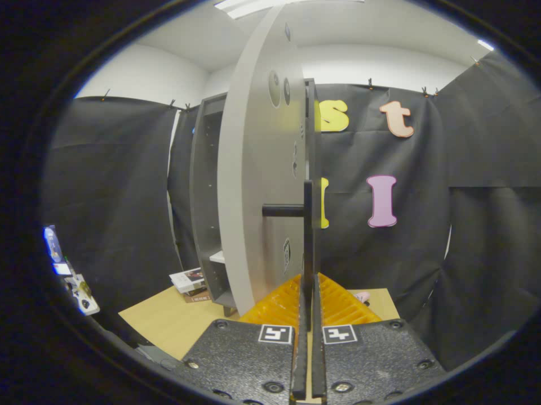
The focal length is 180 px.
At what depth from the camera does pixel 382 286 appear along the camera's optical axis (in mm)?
804

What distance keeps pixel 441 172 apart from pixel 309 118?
826mm

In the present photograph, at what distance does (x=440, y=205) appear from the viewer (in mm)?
633

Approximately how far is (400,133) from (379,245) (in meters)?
0.72

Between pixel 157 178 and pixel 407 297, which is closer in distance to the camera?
pixel 407 297

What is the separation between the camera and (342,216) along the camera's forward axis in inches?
35.25

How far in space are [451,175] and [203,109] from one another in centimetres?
119.8

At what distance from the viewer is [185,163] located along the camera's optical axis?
114.0 cm

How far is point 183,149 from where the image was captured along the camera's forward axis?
3.775 feet

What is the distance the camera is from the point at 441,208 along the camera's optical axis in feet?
2.07

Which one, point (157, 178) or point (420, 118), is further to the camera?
point (157, 178)

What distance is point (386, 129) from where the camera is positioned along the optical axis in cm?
75.6

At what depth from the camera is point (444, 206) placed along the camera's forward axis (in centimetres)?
61.9

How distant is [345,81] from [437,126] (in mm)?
652

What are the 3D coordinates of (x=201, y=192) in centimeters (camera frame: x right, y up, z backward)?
(-23.6, 3.8, -58.4)

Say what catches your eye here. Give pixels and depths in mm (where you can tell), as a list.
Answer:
- grey shoe cabinet (207, 191): 611 mm
- white shelf (218, 257): 581 mm
- black bar handle (308, 225)
- wooden table (167, 320)

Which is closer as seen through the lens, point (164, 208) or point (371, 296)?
point (371, 296)

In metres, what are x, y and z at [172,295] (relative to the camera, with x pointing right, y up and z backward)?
(-0.561, -0.546, -0.735)
